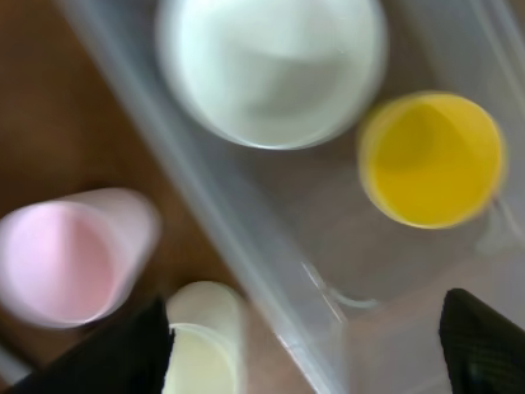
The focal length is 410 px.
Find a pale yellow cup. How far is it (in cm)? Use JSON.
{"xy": [431, 140], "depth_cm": 21.6}
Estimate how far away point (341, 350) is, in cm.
34.6
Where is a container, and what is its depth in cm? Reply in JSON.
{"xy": [347, 275], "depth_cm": 33.4}
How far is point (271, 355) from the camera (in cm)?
34.5
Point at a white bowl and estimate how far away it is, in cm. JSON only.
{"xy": [273, 36], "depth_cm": 26.3}
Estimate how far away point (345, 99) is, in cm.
25.7
